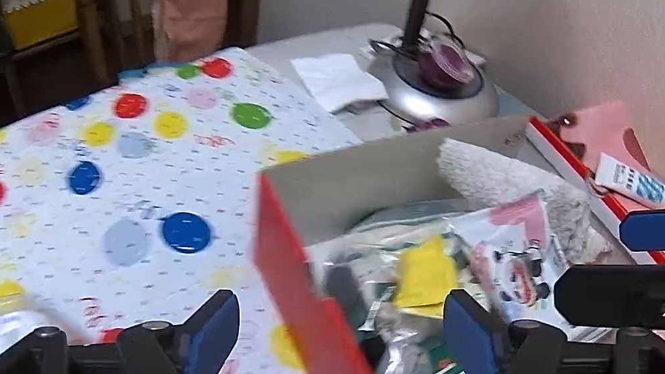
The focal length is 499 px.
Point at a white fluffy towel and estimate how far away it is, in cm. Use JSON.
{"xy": [514, 181], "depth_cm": 38.3}
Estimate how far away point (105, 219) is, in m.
0.431
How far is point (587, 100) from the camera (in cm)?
66.1
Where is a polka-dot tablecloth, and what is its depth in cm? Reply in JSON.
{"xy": [82, 177], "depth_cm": 46.0}
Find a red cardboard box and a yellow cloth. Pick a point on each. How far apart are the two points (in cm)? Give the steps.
Red cardboard box: pixel (305, 277), depth ≈ 31.0 cm
Yellow cloth: pixel (424, 270), depth ≈ 33.4 cm
Offset in the image plane ≈ 8.0 cm
Depth offset = 33.4 - 31.0 = 2.4 cm
Distance = √(offset in the image plane² + depth offset²) = √(8.0² + 2.4²) = 8.4 cm
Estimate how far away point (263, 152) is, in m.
0.529
